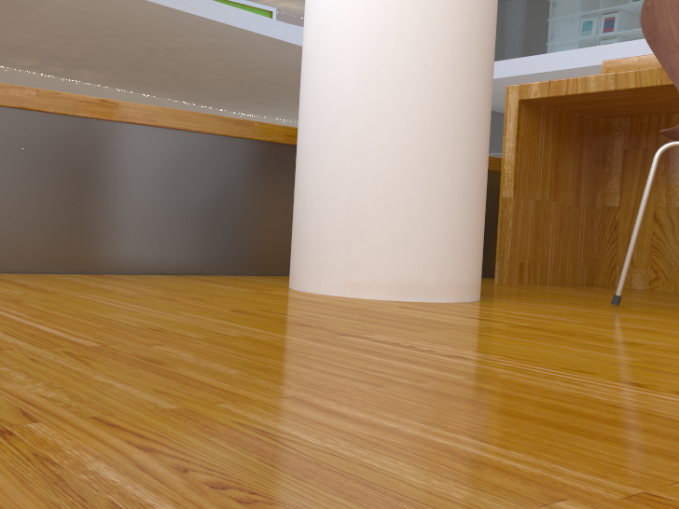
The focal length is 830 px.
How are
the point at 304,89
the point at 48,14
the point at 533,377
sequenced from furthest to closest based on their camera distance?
1. the point at 48,14
2. the point at 304,89
3. the point at 533,377

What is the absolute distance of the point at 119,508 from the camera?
0.39 meters

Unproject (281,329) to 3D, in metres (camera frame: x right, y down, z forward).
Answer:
(-0.08, 0.10, 1.10)

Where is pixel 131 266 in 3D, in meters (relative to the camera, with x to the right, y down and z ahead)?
(-0.50, 0.03, 1.97)

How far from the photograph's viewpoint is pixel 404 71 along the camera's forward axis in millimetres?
1653

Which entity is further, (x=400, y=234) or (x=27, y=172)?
(x=27, y=172)

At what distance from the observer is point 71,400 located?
61cm

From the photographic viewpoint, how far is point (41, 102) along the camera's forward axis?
5.89 ft

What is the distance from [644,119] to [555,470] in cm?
239

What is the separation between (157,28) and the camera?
32.2 ft

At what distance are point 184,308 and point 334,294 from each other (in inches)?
18.4

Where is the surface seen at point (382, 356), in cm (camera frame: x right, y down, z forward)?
(5, 11, 92)

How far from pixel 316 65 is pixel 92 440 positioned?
4.41 feet

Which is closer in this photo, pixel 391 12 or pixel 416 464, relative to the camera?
pixel 416 464

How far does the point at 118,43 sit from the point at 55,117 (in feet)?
30.9

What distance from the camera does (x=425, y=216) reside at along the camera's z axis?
1672 mm

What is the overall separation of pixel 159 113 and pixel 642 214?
44.8 inches

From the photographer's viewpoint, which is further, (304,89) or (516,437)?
(304,89)

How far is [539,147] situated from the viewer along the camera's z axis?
2573 millimetres

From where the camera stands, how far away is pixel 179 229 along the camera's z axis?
2052 millimetres

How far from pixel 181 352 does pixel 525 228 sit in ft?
6.08

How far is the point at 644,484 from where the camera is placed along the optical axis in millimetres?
494

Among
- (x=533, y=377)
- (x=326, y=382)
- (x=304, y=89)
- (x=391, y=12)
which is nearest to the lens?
(x=326, y=382)
